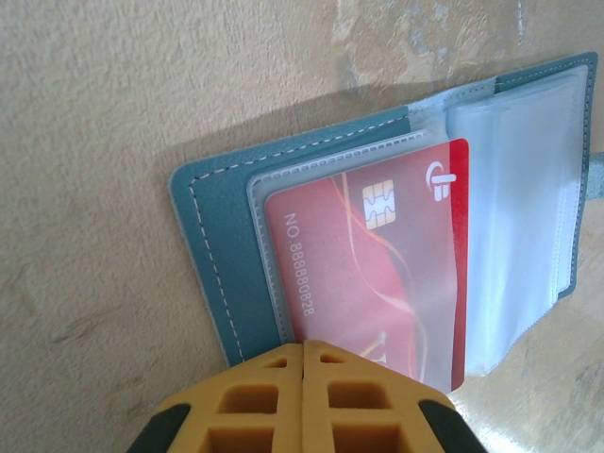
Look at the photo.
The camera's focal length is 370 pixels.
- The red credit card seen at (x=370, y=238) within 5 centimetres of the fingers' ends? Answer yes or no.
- yes
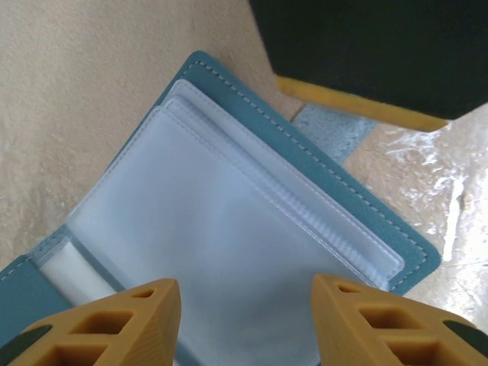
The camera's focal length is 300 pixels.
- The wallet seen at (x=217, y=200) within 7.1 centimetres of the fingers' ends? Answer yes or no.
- yes
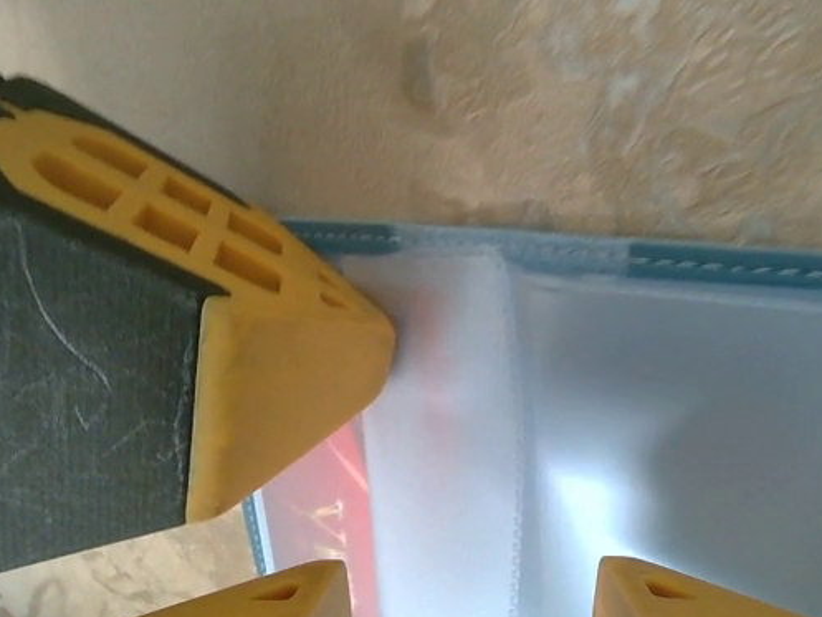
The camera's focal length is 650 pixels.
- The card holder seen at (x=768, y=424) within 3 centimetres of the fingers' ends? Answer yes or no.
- no
